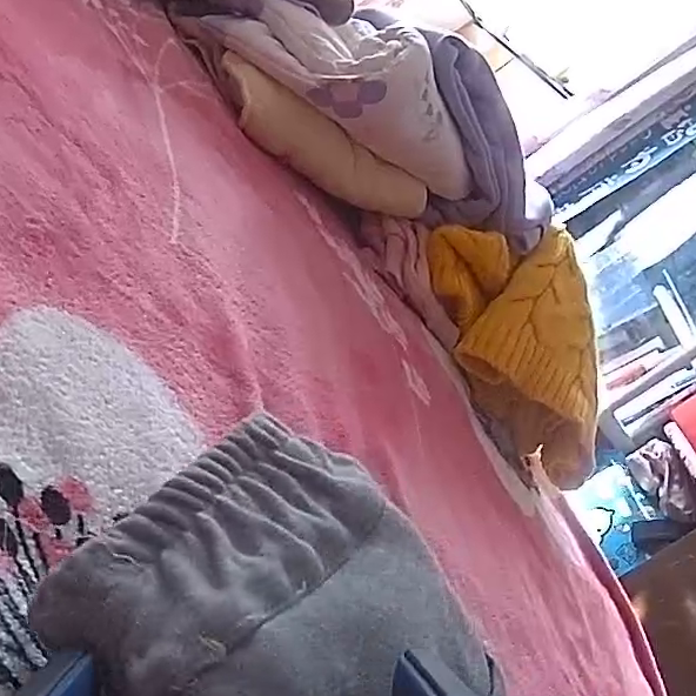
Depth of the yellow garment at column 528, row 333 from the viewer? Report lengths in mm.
660 millimetres

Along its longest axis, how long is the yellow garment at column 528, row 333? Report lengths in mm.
210 millimetres

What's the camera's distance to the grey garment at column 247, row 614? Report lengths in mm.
156 millimetres

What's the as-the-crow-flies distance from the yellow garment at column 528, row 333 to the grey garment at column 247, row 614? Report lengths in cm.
56.7 centimetres

